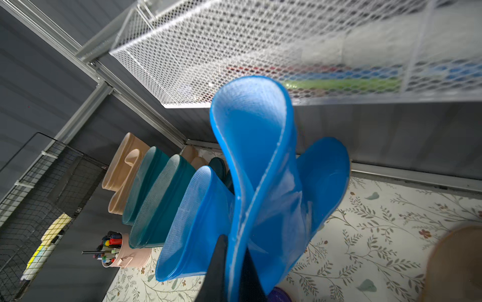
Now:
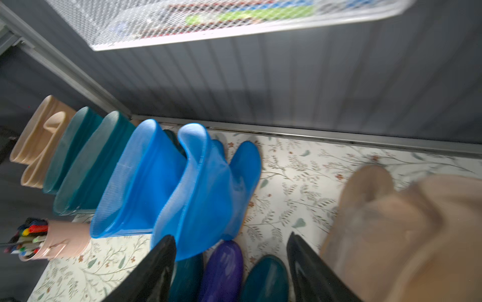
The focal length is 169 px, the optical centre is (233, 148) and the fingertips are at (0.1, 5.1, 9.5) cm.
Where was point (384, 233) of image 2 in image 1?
out of view
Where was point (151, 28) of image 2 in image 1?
[212, 91]
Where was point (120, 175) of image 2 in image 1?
[180, 219]
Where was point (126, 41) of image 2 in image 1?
[190, 101]
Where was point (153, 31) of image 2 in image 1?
[214, 95]
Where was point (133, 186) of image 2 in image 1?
[192, 231]
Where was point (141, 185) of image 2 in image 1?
[198, 229]
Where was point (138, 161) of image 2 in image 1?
[196, 205]
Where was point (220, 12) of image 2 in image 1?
[281, 78]
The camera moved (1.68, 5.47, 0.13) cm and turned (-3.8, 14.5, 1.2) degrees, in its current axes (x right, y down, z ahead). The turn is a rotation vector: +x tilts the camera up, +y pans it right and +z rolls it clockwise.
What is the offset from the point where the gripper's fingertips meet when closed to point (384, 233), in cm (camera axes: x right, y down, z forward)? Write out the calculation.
In image 1: out of view, so can't triangulate
Depth ≈ 17.7 cm
Right of the camera ≈ 15.9 cm
Down from the camera ≈ 8.4 cm
From the fingertips = (right, down, depth) - fingertips = (15.9, 8.4, 17.7) - (0.1, 5.1, 9.5) = (15.8, 3.3, 8.2) cm
Would closing now pinch that exact spot? no
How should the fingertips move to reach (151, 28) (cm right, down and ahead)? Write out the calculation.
In image 1: (212, 91)
Lens distortion: small, but non-square pixels can throw off triangulation
Depth ≈ 21.2 cm
Right of the camera ≈ -10.3 cm
Down from the camera ≈ -14.0 cm
From the fingertips = (right, down, depth) - fingertips = (-10.3, -14.0, 21.2) - (0.1, 5.1, 9.5) = (-10.4, -19.1, 11.7) cm
Would closing now pinch that exact spot? no
